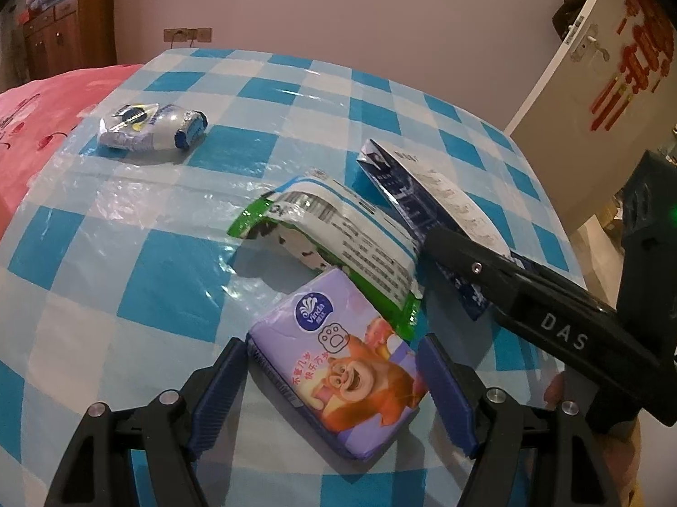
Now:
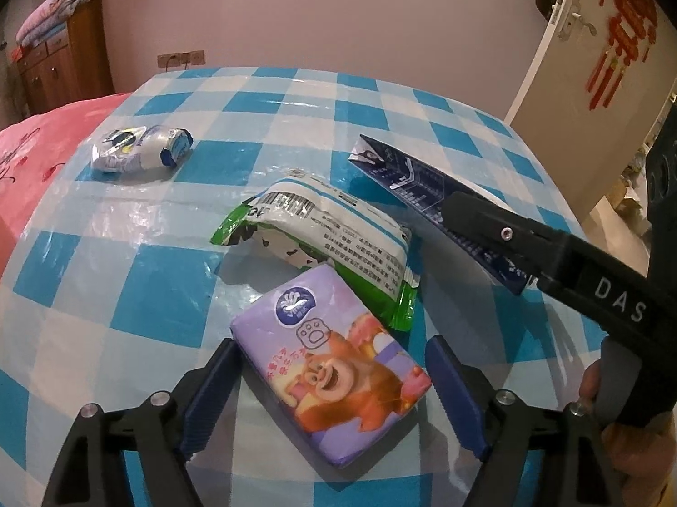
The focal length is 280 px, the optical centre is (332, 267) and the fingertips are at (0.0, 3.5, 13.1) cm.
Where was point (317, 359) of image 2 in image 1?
[339, 362]
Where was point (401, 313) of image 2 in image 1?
[405, 323]
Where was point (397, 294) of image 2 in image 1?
[403, 304]
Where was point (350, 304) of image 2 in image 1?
[364, 308]
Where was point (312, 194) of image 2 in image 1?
[334, 199]
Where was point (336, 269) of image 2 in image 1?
[350, 276]
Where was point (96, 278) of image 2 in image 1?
[101, 263]
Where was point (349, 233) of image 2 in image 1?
[366, 242]
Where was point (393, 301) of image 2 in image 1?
[400, 310]
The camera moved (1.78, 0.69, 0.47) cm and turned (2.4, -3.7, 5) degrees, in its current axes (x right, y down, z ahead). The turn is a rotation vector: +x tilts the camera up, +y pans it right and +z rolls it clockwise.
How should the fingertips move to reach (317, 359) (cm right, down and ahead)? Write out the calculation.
In image 1: (339, 362)
Lens distortion: small
Corrected for the turn = (339, 362) rotated by (-2.4, 3.7, -5) degrees = (366, 374)
Parallax in x = 366 - 317 = 49 px
Pixels from centre = 366 - 332 = 34 px
Depth = (focal length × move right - pixels from centre × move ahead) / parallax = (280 × 1.78 - 34 × 0.47) / 49 = (498.4 - 15.98) / 49 = 482.42 / 49 = 9.8 cm
Right of the camera ≈ -0.6 cm
Down from the camera ≈ 3.4 cm
From the fingertips = (right, down, depth) - fingertips = (-0.6, 3.4, 9.8) - (0.0, 3.5, 13.1) = (-0.6, -0.1, -3.3) cm
If I closed now, would that point be between the fingertips? maybe
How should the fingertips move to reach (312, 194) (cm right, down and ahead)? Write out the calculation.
In image 1: (334, 199)
Lens distortion: small
Corrected for the turn = (334, 199) rotated by (-2.4, 3.7, -5) degrees = (347, 210)
Parallax in x = 347 - 312 = 35 px
Pixels from centre = 347 - 332 = 15 px
Depth = (focal length × move right - pixels from centre × move ahead) / parallax = (280 × 1.78 - 15 × 0.47) / 35 = (498.4 - 7.05) / 35 = 491.35 / 35 = 14.0 cm
Right of the camera = (x - centre x) × depth / focal length = (312 - 332) × 14.0 / 280 = -1.0 cm
Down from the camera = (y - centre y) × depth / focal length = (194 - 267) × 14.0 / 280 = -3.6 cm
From the fingertips = (right, down, depth) - fingertips = (-1.0, -3.6, 14.0) - (0.0, 3.5, 13.1) = (-1.0, -7.1, 0.9) cm
If I closed now, would that point be between the fingertips? no
